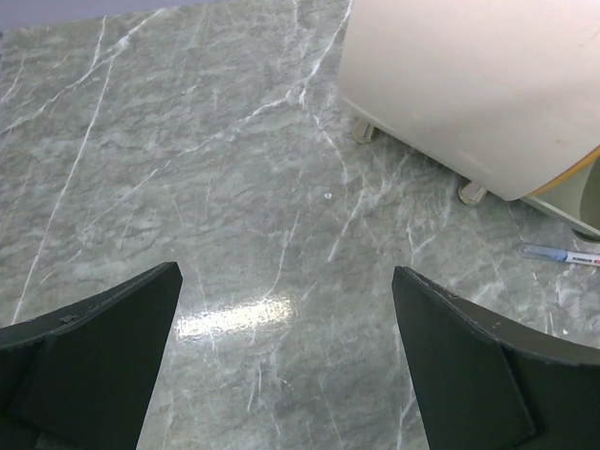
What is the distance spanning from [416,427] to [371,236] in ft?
0.566

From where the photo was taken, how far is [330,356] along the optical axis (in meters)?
0.333

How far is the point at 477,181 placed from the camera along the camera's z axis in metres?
0.314

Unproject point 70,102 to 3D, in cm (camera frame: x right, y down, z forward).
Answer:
(-24.9, -13.2, 40.4)

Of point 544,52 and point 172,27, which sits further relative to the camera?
point 172,27

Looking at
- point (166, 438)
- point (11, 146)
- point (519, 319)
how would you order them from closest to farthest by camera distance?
point (166, 438) < point (519, 319) < point (11, 146)

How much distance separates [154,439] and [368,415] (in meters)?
0.183

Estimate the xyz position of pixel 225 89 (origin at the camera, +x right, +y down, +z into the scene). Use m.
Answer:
(-0.082, -0.149, 0.414)

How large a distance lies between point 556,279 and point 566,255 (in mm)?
25

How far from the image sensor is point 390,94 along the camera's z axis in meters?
0.265

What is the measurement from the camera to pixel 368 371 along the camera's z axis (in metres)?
0.330

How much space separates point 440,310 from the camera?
0.099m

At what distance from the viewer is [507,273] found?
0.361 meters

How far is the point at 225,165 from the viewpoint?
1.267 ft

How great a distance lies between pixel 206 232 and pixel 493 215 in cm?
28.8

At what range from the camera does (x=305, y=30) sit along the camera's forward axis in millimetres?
441

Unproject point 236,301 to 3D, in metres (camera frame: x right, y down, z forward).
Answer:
(-0.058, 0.070, 0.346)

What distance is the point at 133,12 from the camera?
17.42 inches

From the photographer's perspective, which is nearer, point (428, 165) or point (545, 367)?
point (545, 367)

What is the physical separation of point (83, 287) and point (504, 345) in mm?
366

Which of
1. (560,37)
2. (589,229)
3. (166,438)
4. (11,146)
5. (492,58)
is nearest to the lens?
(560,37)

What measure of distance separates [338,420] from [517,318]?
0.191 meters

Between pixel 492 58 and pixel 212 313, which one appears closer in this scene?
pixel 492 58
